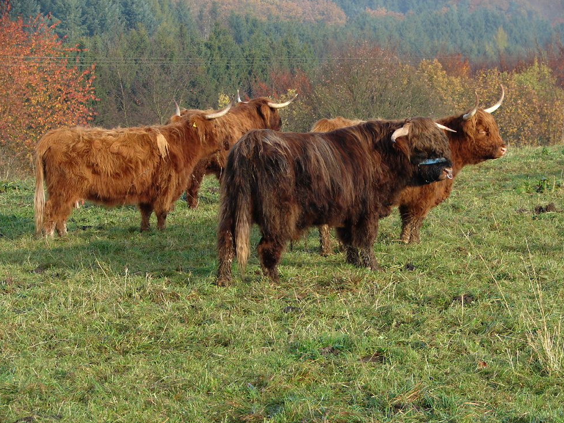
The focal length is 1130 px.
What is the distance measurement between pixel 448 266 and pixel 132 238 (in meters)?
5.14

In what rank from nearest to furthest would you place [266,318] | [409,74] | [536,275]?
[266,318], [536,275], [409,74]

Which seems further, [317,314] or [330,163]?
[330,163]

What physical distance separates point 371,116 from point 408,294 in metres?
39.6

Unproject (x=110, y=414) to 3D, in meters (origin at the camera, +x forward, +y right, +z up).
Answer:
(6.01, -0.91, -1.08)

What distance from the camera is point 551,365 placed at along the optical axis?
22.0 feet

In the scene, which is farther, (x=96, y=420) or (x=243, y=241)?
(x=243, y=241)

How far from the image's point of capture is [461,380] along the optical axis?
6596mm

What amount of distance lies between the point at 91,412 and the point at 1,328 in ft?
8.00

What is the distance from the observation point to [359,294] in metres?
9.70

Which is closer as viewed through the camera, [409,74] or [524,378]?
[524,378]

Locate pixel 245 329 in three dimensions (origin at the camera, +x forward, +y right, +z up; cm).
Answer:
(825, -26, -86)

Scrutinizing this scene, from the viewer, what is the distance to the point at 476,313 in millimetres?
8623

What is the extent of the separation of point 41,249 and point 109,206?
85.9 inches

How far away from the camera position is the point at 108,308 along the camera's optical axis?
9119 millimetres

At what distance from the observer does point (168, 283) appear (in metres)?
10.6

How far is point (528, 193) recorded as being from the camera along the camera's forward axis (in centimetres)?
1796

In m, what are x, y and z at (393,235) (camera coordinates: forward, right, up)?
(14.73, 1.45, -0.32)

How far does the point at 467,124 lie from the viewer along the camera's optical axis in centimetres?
1445

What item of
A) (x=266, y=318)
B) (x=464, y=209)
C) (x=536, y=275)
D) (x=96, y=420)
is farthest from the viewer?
(x=464, y=209)

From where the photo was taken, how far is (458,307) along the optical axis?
8.77m

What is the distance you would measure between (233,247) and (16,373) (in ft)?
11.4

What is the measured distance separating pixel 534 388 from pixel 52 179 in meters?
9.20
